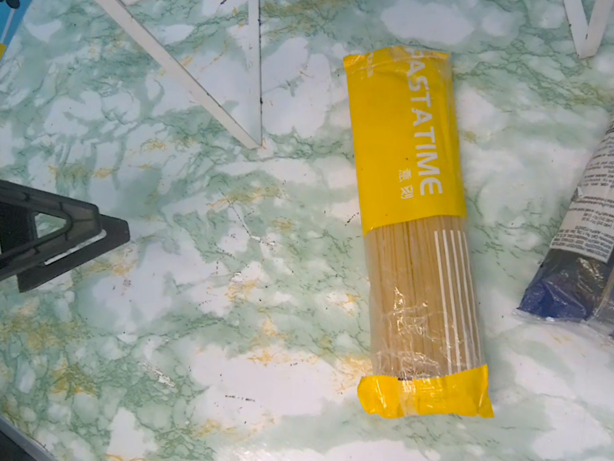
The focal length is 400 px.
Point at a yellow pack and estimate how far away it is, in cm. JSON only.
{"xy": [429, 378], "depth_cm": 25.1}
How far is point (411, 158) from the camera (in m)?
0.295
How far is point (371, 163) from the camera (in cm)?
30.6
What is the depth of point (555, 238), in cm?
26.6
